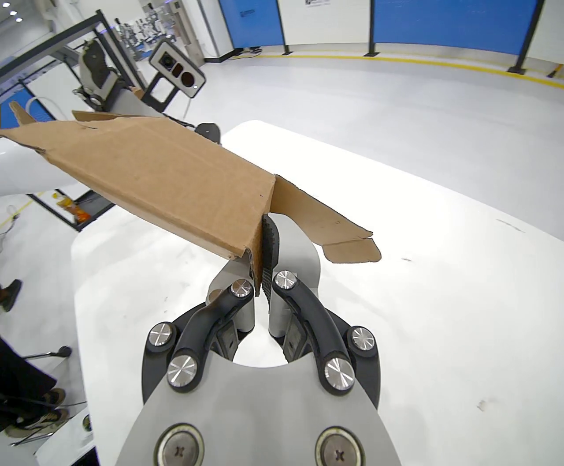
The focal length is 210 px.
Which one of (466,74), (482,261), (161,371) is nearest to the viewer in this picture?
(161,371)

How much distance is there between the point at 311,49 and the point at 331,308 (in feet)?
12.250

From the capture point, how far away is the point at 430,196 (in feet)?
1.052

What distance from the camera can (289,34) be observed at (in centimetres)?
293.7

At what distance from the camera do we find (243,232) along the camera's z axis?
89 millimetres

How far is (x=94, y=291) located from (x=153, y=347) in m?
0.425

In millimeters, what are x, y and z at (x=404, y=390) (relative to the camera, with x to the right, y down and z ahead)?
(129, 165, 195)

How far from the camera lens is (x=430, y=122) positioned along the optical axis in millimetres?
1467

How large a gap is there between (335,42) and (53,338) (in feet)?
12.995

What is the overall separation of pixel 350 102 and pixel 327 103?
0.226 m

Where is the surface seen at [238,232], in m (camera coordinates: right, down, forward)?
(-0.015, 0.004, 0.088)

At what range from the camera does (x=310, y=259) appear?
3.75 inches

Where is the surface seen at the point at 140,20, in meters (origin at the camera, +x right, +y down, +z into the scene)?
(-2.099, -3.210, 3.086)

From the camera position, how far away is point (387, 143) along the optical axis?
57.03 inches

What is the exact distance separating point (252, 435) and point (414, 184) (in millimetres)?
399

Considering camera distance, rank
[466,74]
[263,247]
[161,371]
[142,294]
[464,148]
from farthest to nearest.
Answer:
[466,74] > [464,148] > [142,294] > [263,247] > [161,371]

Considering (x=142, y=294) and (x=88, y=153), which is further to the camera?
(x=142, y=294)

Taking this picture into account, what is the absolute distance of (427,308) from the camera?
0.233 m

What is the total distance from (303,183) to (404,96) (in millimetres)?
2007

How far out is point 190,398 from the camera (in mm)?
51

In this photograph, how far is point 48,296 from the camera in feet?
4.376

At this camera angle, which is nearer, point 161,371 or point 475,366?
point 161,371
